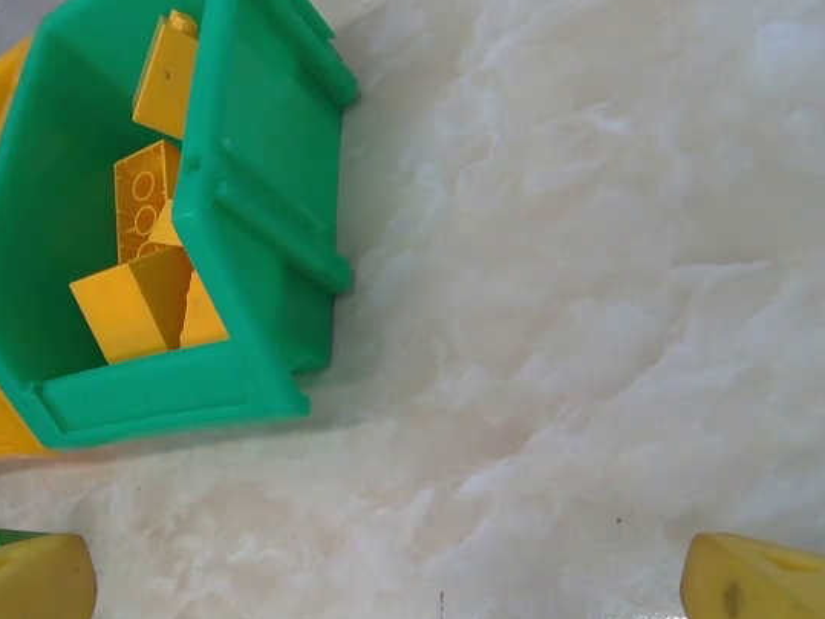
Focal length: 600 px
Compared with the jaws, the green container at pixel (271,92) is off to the left.
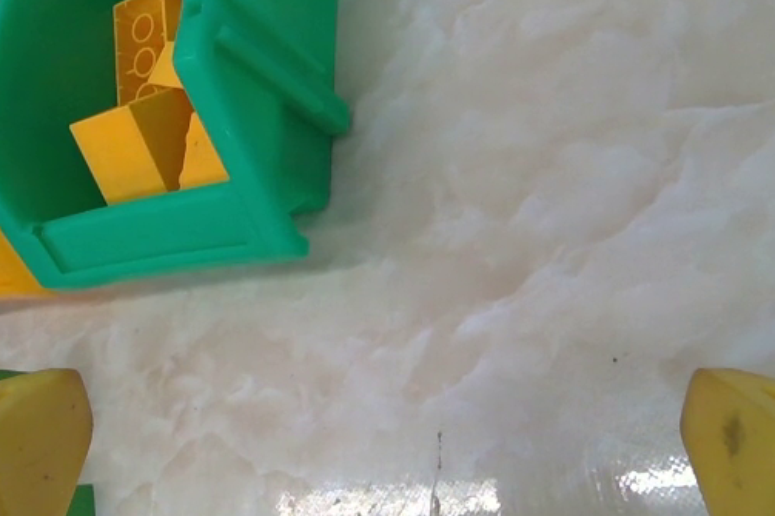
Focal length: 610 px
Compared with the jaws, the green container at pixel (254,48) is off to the left.
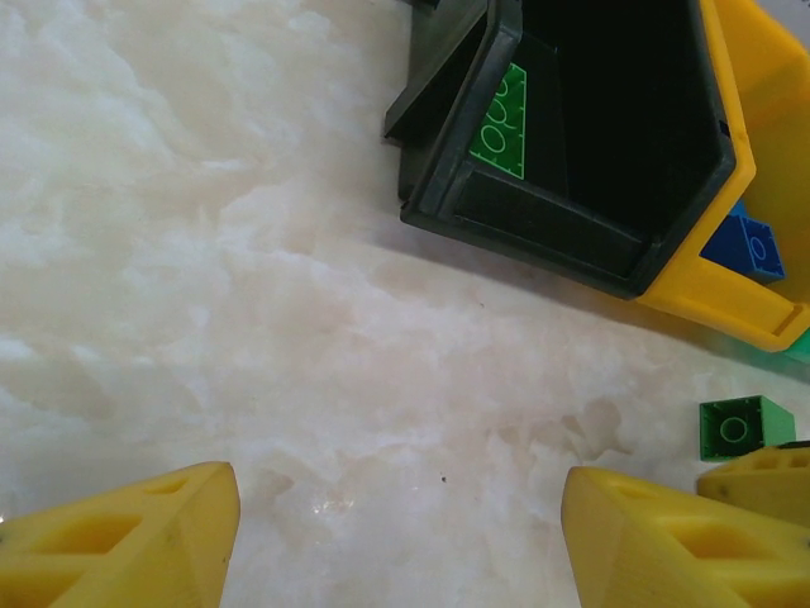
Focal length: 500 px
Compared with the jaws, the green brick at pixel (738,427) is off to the right.
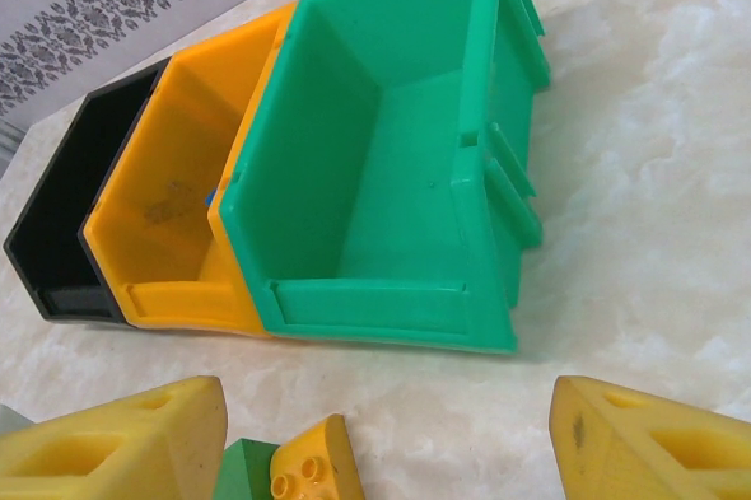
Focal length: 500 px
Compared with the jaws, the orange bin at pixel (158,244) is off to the left.
